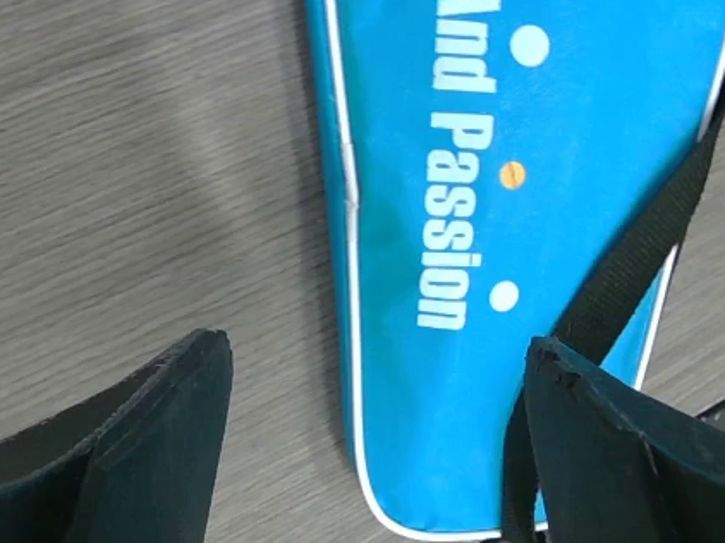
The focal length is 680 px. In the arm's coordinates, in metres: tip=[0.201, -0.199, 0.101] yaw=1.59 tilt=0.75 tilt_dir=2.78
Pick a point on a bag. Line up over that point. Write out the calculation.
Bag: pixel (521, 11)
Going straight down, the gripper lands at: (294, 270)
Offset right in the picture: about 0.062 m
Offset up in the picture: about 0.082 m
Picture right, in the arm's axes = (cos(yaw), sin(yaw)) = (cos(1.59), sin(1.59)) = (-0.019, 1.000)
Picture up, in the arm's axes = (-sin(yaw), cos(yaw)) = (-1.000, -0.019)
Move = offset right * picture right + offset up * picture up = 0.062 * (-0.019, 1.000) + 0.082 * (-1.000, -0.019) = (-0.083, 0.060) m
Target = tip + move = (0.201, -0.199) + (-0.083, 0.060) = (0.118, -0.139) m
Length of the move = sqrt((-0.083)^2 + 0.060^2) = 0.102 m
Lined up to begin with (within 0.02 m)? 0.102 >= 0.02, so no
